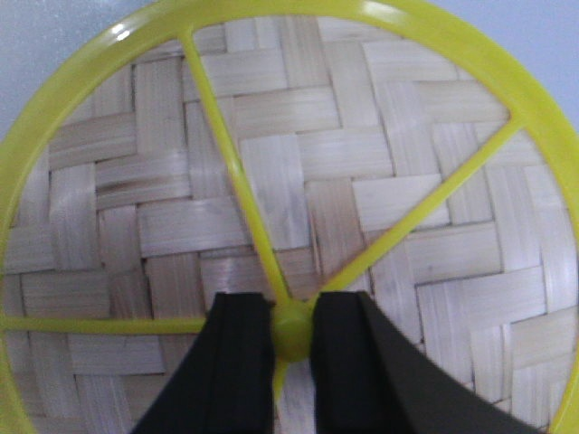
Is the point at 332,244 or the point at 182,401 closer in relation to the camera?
the point at 182,401

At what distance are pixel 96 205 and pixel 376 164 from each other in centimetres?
8.7

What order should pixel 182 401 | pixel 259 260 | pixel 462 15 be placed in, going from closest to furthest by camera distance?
1. pixel 182 401
2. pixel 259 260
3. pixel 462 15

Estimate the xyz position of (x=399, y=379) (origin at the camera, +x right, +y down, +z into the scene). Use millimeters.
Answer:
(19, 30, 77)

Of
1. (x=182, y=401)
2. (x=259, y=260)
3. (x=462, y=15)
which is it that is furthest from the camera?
(x=462, y=15)

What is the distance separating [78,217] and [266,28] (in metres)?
0.08

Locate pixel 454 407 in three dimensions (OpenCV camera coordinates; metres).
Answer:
(0.026, 0.031, 0.069)

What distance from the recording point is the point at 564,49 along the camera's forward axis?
0.17 metres

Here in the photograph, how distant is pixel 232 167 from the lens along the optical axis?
13.4cm

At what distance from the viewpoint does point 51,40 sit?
0.17 m

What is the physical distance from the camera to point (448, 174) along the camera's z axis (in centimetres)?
13.9

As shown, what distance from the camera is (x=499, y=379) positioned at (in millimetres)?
142

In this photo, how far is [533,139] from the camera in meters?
0.15

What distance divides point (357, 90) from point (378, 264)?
5.4 cm

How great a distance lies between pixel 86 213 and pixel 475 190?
121 millimetres

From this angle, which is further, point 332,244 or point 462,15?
point 462,15

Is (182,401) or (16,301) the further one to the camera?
(16,301)

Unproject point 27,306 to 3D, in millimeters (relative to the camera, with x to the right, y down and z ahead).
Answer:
(-82, 32, 143)

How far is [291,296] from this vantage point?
5.10 inches

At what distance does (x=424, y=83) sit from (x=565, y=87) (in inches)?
2.58

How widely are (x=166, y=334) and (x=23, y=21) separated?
12.6cm

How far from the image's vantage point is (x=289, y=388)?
132mm

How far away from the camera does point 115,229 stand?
0.446 ft
